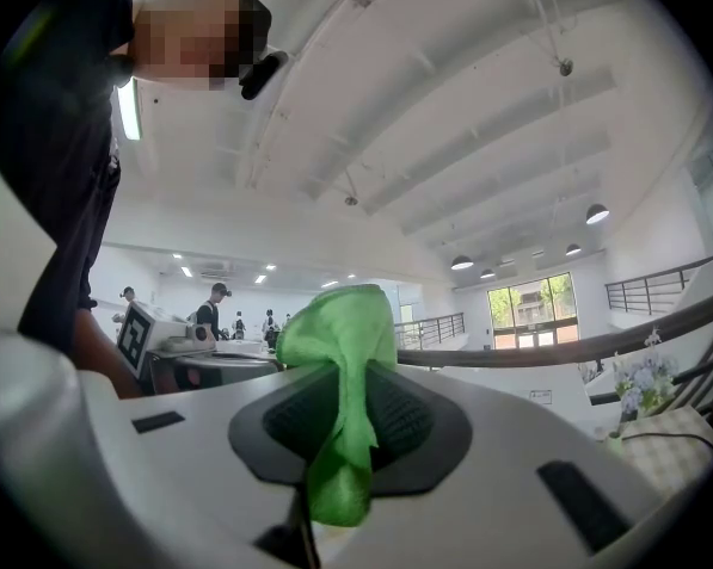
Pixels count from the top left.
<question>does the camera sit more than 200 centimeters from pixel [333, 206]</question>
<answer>yes</answer>
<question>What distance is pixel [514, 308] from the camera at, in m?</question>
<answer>4.51</answer>
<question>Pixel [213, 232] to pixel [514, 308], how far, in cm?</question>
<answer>739</answer>
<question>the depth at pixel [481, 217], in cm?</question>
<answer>366</answer>
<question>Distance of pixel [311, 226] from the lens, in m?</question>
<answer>3.08</answer>
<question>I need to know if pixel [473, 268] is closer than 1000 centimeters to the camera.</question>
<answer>yes</answer>
